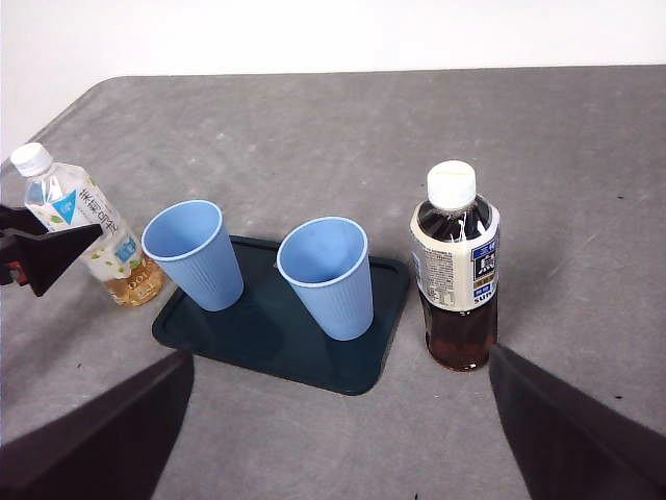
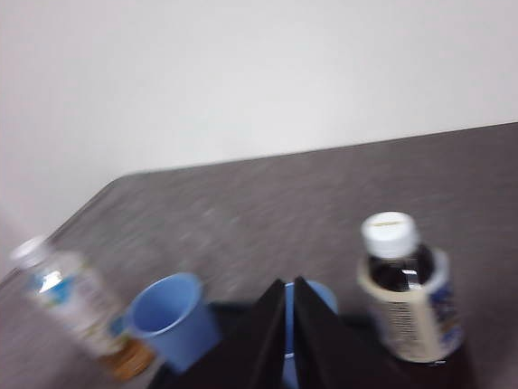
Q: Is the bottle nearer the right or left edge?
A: left
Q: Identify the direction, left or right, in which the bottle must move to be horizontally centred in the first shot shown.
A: right
